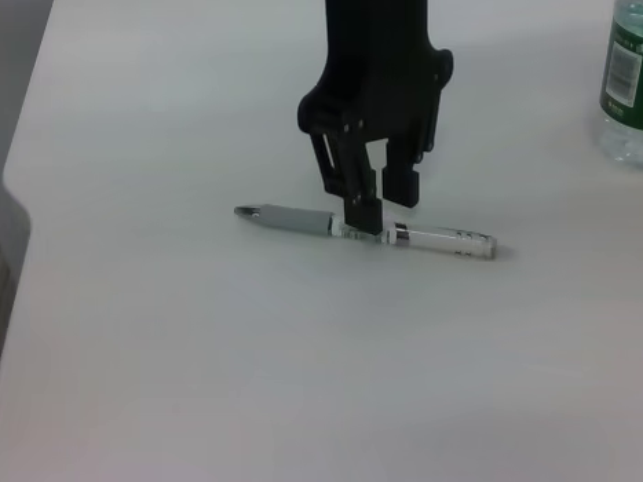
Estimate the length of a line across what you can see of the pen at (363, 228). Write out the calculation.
Actual size ≈ 14.1 cm
Endpoints: (234, 209), (496, 248)
Size in the image = sqrt((496 - 234)^2 + (248 - 209)^2) = 265 px
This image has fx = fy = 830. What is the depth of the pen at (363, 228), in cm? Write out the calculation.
Distance = focal length * actual size / size in the image = 830 * 14.1 / 265 = 44.2 cm
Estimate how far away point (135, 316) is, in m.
0.396
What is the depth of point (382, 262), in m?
0.417
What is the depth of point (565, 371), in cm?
35.7
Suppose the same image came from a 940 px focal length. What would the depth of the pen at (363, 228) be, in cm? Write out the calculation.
Distance = focal length * actual size / size in the image = 940 * 14.1 / 265 = 50.0 cm
